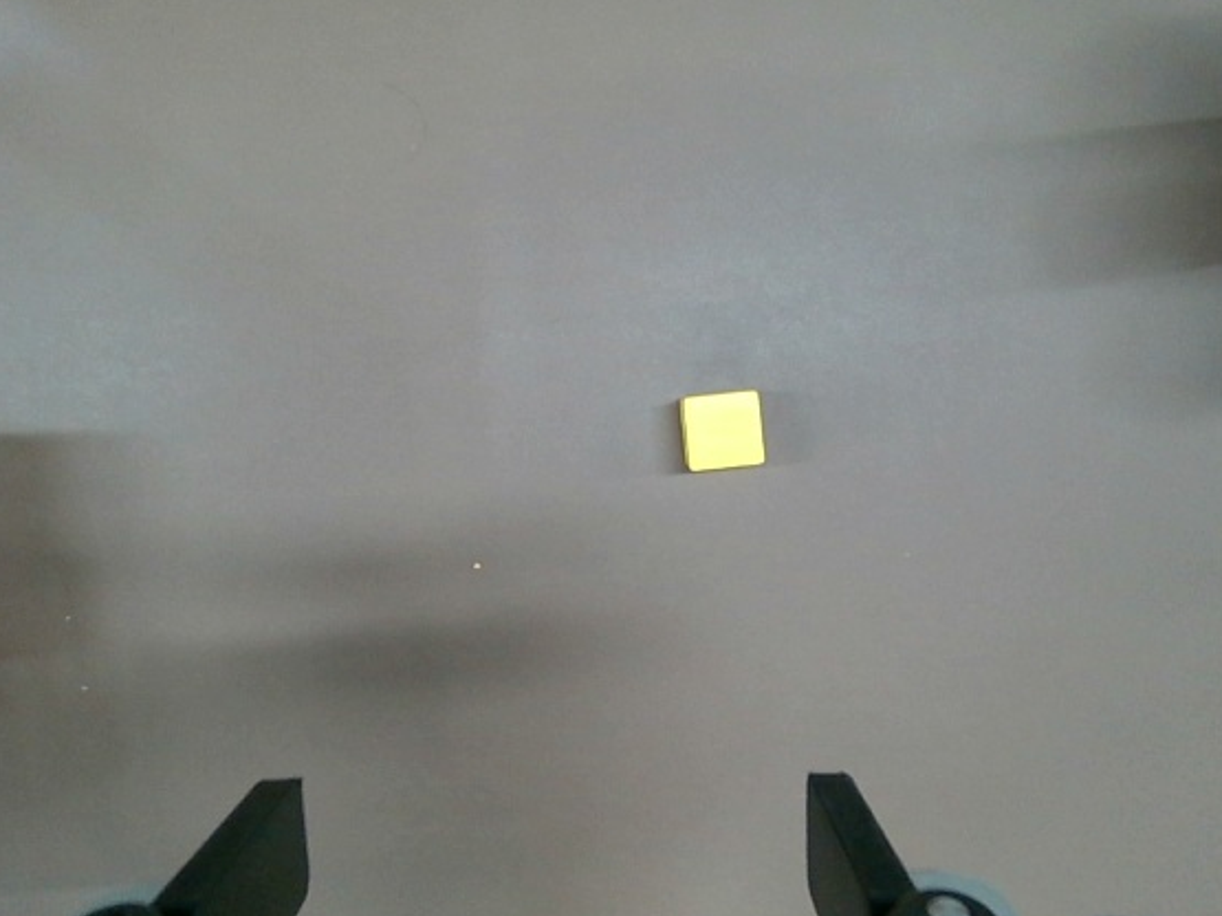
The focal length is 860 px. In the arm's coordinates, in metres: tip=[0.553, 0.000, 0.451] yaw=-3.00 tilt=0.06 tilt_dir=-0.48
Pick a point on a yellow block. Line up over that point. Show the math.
Yellow block: pixel (723, 423)
Spot straight below the gripper: (621, 511)
Gap right in the image ≈ 0.071 m
Gap up in the image ≈ 0.063 m
Image right, in the arm's axes = (cos(yaw), sin(yaw)) = (cos(-3.00), sin(-3.00)) = (-0.990, -0.141)
Image up, in the arm's axes = (-sin(yaw), cos(yaw)) = (0.141, -0.990)
Move = gap right * image right + gap up * image up = 0.071 * (-0.990, -0.141) + 0.063 * (0.141, -0.990) = (-0.061, -0.072) m
Target = tip + move = (0.553, 0.000) + (-0.061, -0.072) = (0.492, -0.072) m
Distance to move = sqrt((-0.061)^2 + (-0.072)^2) = 0.094 m
Lined up to begin with (within 0.02 m)? 0.094 >= 0.02, so no
